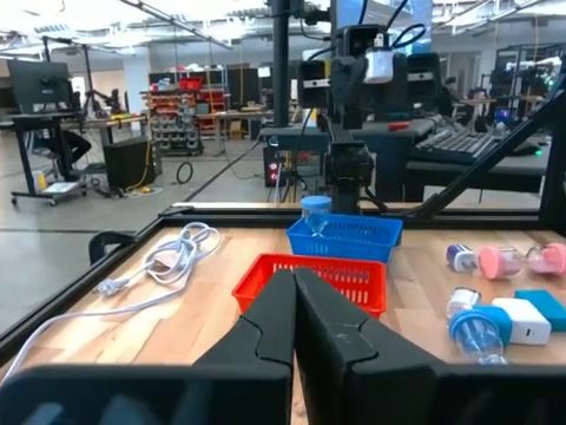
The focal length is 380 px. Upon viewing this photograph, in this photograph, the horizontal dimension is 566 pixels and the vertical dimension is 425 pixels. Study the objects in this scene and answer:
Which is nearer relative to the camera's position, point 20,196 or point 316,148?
point 316,148

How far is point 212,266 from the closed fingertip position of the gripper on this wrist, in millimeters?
488

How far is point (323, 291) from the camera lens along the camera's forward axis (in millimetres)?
88

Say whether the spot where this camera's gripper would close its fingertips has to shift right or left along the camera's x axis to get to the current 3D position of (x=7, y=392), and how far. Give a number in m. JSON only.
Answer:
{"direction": "left", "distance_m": 0.028}

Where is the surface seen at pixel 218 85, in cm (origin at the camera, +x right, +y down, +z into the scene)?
(-87.1, -170.0, 508.7)

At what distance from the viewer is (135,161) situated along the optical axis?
427.7 centimetres

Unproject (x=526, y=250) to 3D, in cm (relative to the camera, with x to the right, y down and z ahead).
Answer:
(37.7, 6.0, 61.4)

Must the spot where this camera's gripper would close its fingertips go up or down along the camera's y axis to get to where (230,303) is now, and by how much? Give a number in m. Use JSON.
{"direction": "down", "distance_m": 0.094}

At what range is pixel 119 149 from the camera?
162.16 inches

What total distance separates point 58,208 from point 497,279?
408.3 centimetres

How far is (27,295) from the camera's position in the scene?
6.943ft

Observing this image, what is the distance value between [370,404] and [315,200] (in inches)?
20.13

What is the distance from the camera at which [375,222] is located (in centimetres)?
60.5

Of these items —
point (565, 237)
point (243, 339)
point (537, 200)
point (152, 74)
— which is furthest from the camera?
point (152, 74)

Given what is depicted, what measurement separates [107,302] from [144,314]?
63 mm

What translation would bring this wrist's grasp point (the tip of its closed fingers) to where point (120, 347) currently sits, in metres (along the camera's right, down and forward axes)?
(-0.173, 0.121, 0.277)

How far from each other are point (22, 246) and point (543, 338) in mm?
3318

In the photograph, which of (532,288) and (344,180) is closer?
(532,288)

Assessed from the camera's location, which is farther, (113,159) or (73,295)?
(113,159)

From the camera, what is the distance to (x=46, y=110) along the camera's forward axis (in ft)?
11.178

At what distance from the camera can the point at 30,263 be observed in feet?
8.246

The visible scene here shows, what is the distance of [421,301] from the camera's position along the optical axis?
0.473 meters

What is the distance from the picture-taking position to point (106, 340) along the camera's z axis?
398 millimetres

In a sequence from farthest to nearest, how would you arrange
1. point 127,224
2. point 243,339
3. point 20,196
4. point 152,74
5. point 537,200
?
point 152,74, point 20,196, point 127,224, point 537,200, point 243,339

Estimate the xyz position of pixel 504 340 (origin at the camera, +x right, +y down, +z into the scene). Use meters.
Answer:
(0.216, 0.125, 0.385)

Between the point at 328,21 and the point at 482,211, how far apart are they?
2.637ft

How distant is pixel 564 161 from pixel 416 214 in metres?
0.246
